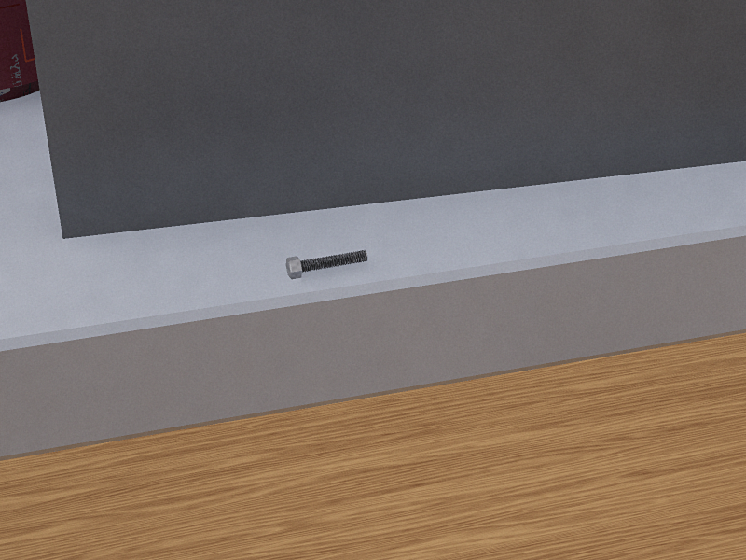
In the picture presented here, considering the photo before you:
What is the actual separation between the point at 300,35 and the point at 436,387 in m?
1.415

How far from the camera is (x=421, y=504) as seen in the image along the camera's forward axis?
1.479m

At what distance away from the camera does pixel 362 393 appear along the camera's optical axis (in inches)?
12.74

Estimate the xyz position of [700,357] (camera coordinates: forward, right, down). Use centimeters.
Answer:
(178.3, 43.3, 10.3)

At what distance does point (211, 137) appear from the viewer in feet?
1.181

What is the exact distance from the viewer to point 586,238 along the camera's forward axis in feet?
1.101

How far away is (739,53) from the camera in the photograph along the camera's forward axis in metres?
0.377

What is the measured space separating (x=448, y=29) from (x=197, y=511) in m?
1.201

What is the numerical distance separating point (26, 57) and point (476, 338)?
274 mm

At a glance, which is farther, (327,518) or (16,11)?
(327,518)

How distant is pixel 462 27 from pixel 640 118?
0.058 meters

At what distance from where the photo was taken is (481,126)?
0.371 metres

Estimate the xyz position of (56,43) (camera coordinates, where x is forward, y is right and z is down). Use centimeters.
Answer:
(34.5, -8.1, -6.0)

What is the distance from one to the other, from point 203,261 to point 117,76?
0.055 m

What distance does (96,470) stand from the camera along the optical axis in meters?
1.600

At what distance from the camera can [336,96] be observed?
362 mm

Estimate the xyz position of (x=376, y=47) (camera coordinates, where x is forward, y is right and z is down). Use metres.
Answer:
(0.359, 0.001, -0.062)

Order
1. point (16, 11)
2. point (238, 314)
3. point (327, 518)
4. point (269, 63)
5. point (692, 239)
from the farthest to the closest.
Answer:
point (327, 518), point (16, 11), point (269, 63), point (692, 239), point (238, 314)

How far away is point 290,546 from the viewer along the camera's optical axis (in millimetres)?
1416

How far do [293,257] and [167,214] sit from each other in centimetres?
5.7

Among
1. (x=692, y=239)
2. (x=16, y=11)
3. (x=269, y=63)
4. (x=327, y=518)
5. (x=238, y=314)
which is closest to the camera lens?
(x=238, y=314)

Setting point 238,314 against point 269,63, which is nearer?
point 238,314
